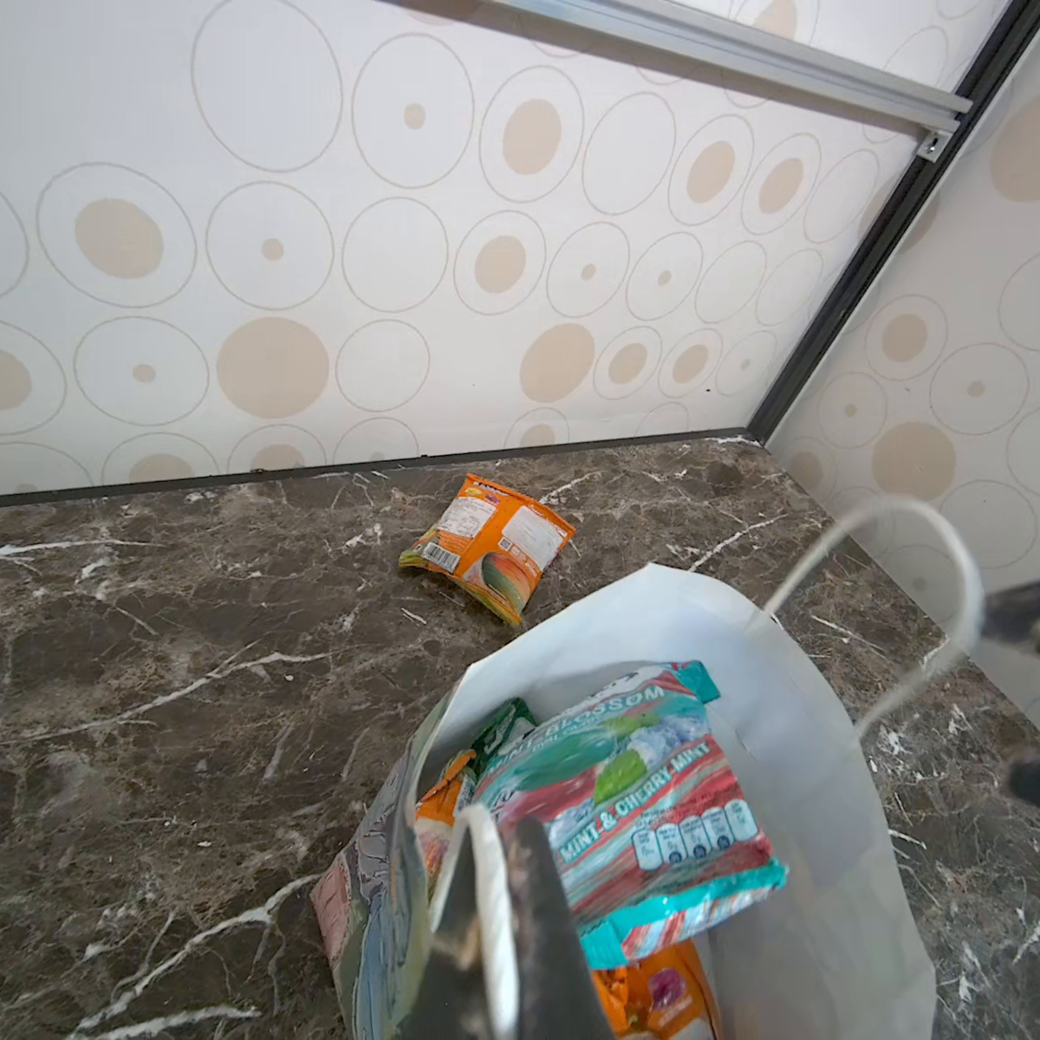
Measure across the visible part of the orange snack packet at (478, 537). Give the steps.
Real size ≈ 11.6 cm
Edges: (441, 517), (542, 574)
Size in pixels = √((542 − 441)² + (574 − 517)²) = 116 px
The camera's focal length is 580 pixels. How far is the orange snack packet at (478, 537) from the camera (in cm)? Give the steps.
Distance = focal length × real size / size in pixels = 580 × 11.6 / 116 = 58.0 cm
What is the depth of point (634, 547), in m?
0.68
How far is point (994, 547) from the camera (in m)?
0.73
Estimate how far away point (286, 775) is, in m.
0.42
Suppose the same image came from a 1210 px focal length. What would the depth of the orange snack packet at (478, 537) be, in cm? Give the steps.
Distance = focal length × real size / size in pixels = 1210 × 11.6 / 116 = 121.0 cm
